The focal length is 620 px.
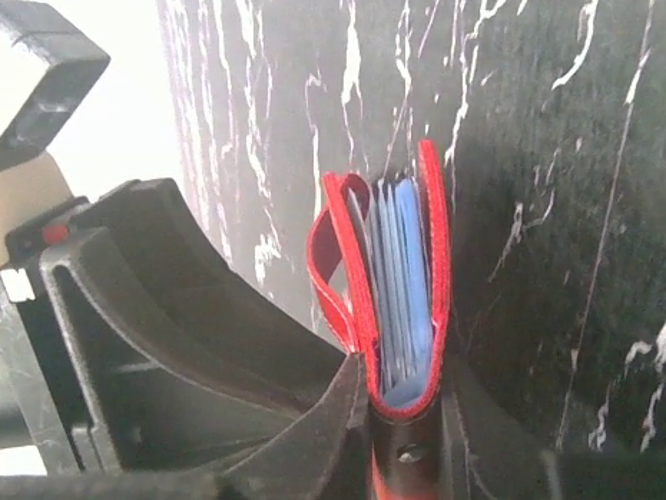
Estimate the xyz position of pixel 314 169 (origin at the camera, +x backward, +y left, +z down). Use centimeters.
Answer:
(-27.8, 0.7, -3.5)

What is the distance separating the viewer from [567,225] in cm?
13.5

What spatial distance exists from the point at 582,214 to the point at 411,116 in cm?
7.5

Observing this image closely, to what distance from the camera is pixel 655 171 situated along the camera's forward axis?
111mm

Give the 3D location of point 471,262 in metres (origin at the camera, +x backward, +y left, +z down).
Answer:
(-0.175, -0.040, 0.004)

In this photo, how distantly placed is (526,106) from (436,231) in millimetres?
38

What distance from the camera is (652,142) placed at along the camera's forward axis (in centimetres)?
11.1

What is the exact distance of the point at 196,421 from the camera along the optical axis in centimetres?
19.1

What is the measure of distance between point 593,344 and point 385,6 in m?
0.121

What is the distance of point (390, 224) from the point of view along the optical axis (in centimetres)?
13.7

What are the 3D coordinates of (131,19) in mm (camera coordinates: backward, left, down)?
(-598, 178, -206)

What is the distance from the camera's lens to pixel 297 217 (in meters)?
0.313

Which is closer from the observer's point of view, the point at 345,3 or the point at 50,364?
the point at 50,364

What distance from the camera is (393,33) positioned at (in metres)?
0.194

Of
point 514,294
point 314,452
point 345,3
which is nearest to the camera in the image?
point 314,452

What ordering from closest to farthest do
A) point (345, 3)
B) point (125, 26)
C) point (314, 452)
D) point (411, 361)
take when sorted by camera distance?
1. point (314, 452)
2. point (411, 361)
3. point (345, 3)
4. point (125, 26)

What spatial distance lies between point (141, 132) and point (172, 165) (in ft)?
0.148

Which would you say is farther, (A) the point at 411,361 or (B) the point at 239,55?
(B) the point at 239,55

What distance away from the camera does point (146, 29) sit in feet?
1.975

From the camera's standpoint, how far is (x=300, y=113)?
0.919 ft

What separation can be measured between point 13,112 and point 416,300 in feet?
0.380

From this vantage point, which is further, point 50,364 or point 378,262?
point 50,364

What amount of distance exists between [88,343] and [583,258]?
13.0 cm
